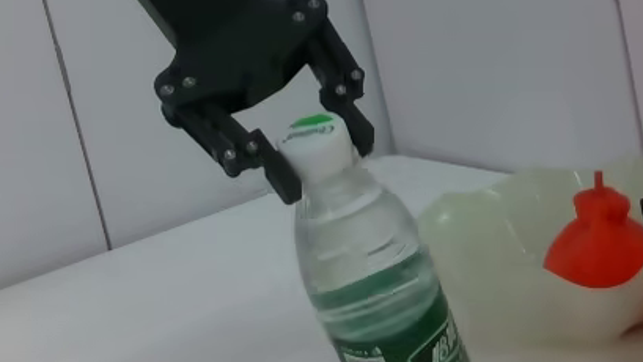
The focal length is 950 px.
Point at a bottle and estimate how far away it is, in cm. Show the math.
Position in the image: (371, 284)
Opposite edges: (315, 307), (430, 262)
Size in pixels = √((430 - 315)² + (307 - 262)²) = 123 px
Physical size ≈ 5.7 cm
Depth = focal length × physical size / size in pixels = 950 × 5.7 / 123 = 44.0 cm
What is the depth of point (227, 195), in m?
1.031
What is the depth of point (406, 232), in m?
0.434
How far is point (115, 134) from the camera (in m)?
0.973
